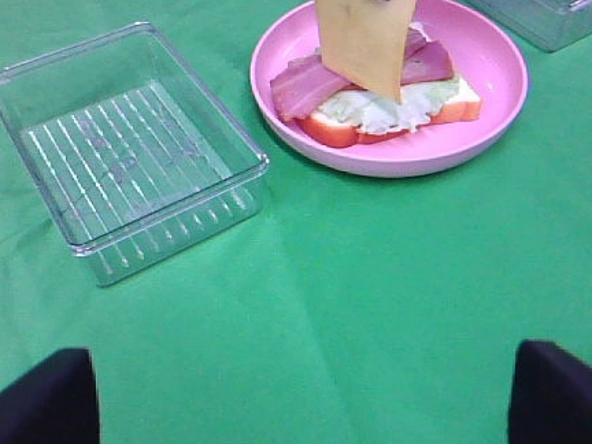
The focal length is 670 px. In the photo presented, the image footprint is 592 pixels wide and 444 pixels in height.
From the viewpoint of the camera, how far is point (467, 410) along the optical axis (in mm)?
374

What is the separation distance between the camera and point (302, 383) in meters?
0.39

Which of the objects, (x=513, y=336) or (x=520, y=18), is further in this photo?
(x=520, y=18)

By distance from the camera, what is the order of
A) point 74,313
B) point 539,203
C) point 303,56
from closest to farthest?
point 74,313 → point 539,203 → point 303,56

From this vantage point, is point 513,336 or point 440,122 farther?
point 440,122

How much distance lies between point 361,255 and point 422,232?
4.7 centimetres

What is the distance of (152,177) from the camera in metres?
0.49

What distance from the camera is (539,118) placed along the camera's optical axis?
0.52 m

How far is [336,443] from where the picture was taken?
36.4 cm

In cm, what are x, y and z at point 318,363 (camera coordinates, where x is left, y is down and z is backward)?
(-1.3, 8.2, -39.3)

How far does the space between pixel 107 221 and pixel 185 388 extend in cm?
14.1

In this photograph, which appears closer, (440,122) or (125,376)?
(125,376)

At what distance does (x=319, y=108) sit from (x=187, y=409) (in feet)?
0.78

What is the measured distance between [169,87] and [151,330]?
22.0cm

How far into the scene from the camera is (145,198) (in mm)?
478

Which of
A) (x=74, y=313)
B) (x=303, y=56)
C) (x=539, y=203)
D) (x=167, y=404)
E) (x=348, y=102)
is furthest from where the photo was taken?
(x=303, y=56)

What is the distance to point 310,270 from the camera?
435 millimetres

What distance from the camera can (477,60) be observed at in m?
0.55

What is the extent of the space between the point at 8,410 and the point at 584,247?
41.7 centimetres

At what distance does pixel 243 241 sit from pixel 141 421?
0.13 meters

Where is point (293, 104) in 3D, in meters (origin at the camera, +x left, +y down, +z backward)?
(0.002, -0.088, -0.505)

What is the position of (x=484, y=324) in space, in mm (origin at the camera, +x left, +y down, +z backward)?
(-113, 61, -408)

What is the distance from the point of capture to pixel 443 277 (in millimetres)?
430
